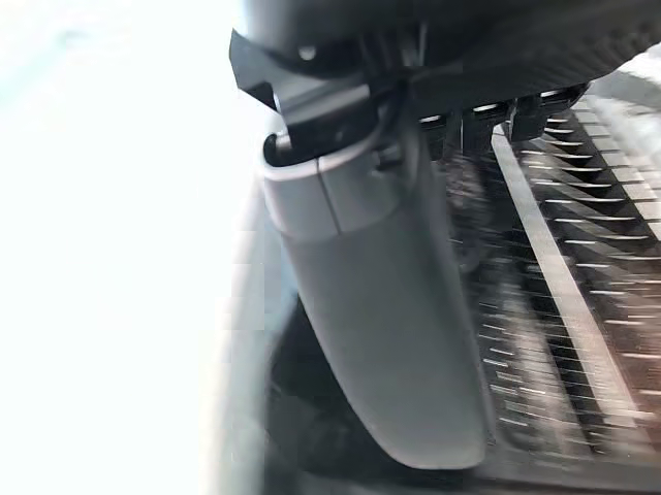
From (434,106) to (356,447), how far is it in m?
0.098

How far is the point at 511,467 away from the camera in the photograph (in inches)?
4.30

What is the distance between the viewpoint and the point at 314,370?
106 mm

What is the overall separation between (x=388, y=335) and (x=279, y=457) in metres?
0.075

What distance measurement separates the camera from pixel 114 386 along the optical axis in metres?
0.147

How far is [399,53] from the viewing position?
0.036m

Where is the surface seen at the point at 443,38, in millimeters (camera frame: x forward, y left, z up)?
(35, -12, 24)

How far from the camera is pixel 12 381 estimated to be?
0.495ft

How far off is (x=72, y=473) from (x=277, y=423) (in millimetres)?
94

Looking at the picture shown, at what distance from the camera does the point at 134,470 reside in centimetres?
12.5

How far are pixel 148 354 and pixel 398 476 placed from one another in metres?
0.126

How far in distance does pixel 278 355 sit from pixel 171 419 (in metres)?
0.069

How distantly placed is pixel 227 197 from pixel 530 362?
0.203 metres

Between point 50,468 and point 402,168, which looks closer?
point 402,168

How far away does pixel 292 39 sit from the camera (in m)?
0.034

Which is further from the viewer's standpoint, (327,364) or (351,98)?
(327,364)

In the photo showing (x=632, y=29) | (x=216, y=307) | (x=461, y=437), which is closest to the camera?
(x=632, y=29)

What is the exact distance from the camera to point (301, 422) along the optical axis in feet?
0.331

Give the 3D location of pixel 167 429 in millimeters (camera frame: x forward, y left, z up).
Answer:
(134, 74, -77)

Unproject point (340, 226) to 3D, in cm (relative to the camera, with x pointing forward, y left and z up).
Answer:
(4.1, 0.0, 0.3)

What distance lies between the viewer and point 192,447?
129 mm

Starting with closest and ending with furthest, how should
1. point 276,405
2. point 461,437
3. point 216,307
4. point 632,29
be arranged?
point 632,29 → point 461,437 → point 276,405 → point 216,307

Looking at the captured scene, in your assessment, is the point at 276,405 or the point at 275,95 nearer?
the point at 275,95
